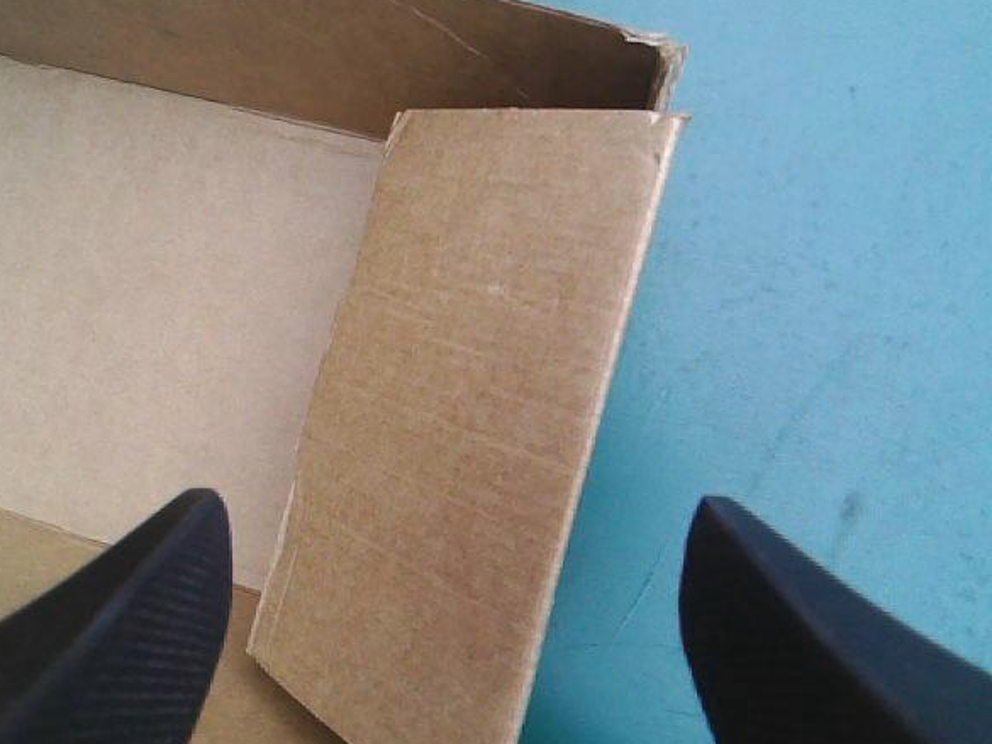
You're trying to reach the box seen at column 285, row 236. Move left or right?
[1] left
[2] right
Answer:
[1]
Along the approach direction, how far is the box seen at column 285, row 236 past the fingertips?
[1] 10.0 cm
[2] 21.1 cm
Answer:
[2]
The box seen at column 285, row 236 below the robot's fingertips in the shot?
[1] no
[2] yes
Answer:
[1]
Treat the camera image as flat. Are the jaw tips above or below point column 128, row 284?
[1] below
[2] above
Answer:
[1]
